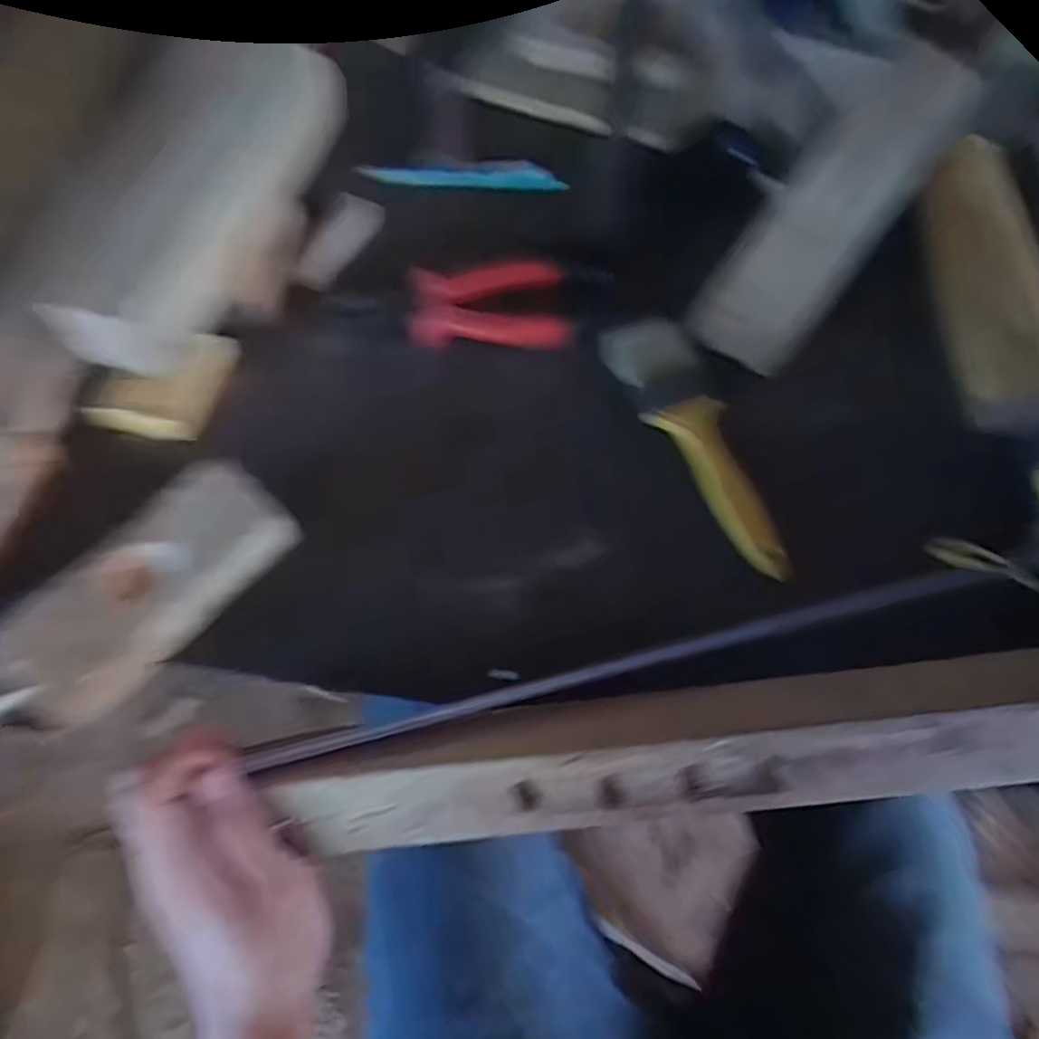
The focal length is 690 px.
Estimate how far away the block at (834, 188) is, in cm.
44.0
